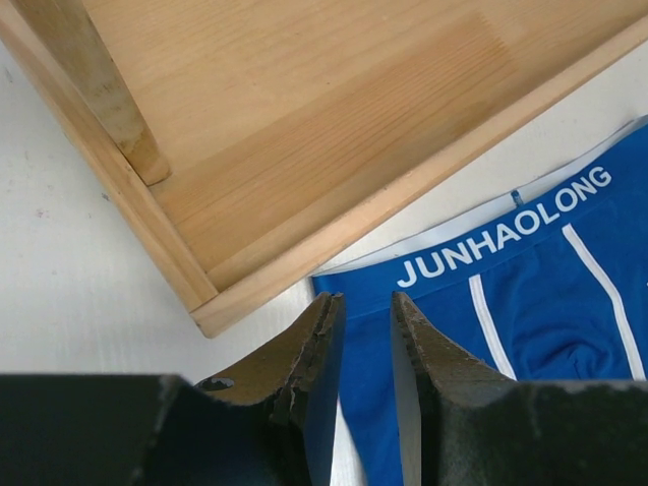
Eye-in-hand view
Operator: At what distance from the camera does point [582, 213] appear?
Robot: 32 cm
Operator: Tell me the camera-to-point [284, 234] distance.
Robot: 28 cm
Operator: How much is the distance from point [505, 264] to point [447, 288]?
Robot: 5 cm
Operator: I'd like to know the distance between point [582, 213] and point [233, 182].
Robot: 26 cm
